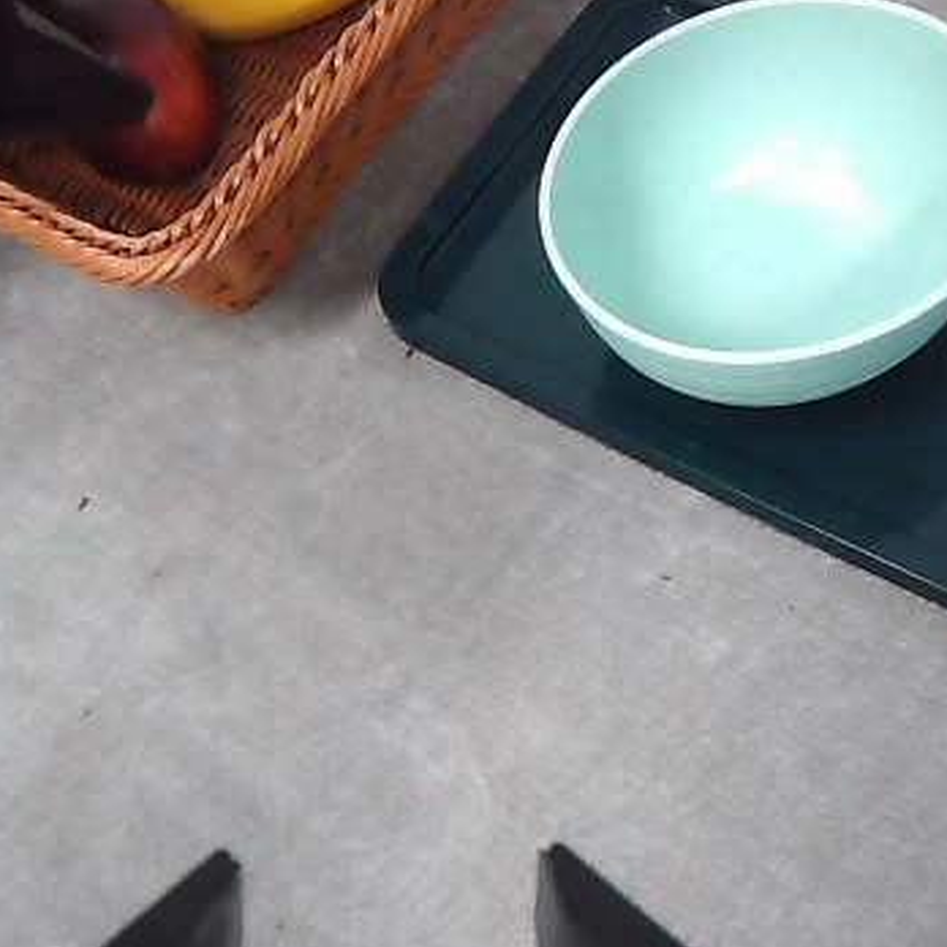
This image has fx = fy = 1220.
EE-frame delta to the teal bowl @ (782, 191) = right 4.7 inches; up 2.0 inches; forward 11.2 inches
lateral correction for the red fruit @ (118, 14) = left 3.5 inches
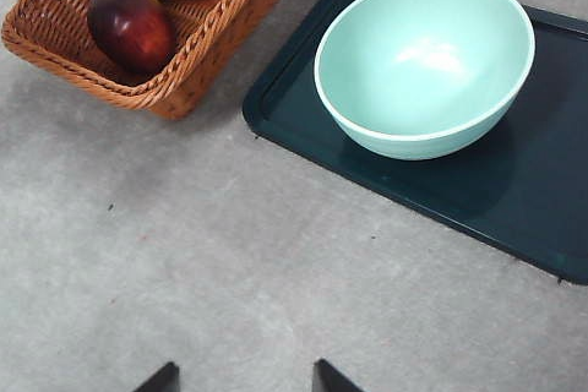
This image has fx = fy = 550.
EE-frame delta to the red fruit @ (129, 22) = left 3.3 inches; up 3.1 inches; forward 13.1 inches
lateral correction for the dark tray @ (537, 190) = right 6.7 inches
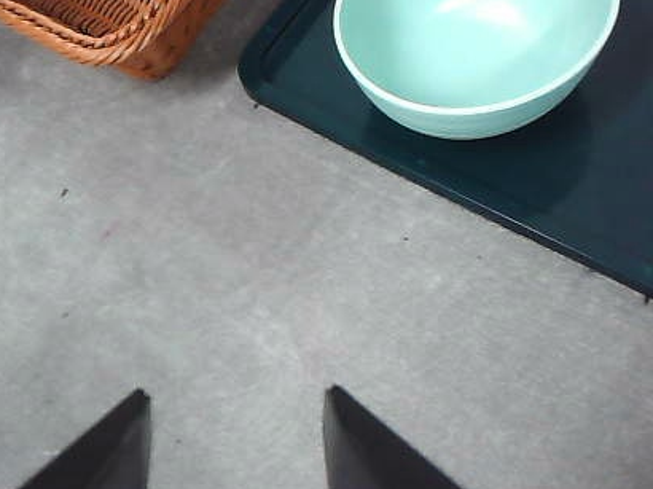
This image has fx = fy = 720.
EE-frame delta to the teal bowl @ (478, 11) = right 5.0 inches; up 1.9 inches; forward 11.2 inches
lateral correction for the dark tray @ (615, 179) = right 6.7 inches
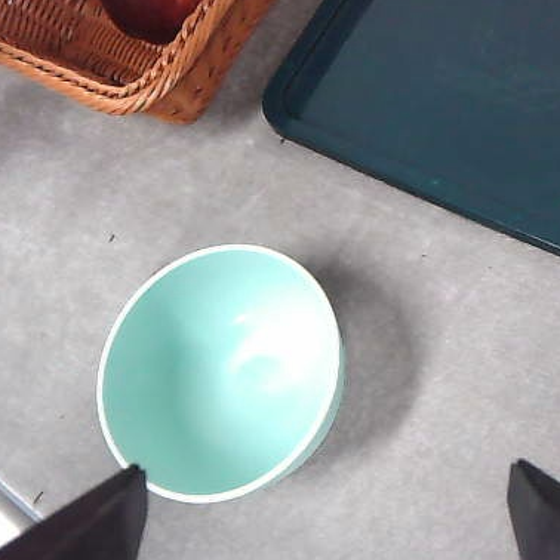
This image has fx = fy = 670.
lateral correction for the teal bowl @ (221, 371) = left 2.1 inches
